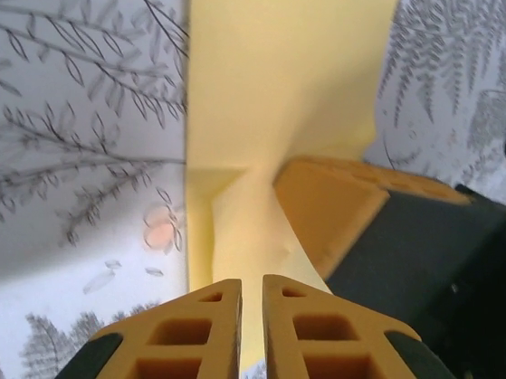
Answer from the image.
the yellow paper sheet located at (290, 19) gripper-relative location (mm) ... right: 12, up: 64, forward: 55
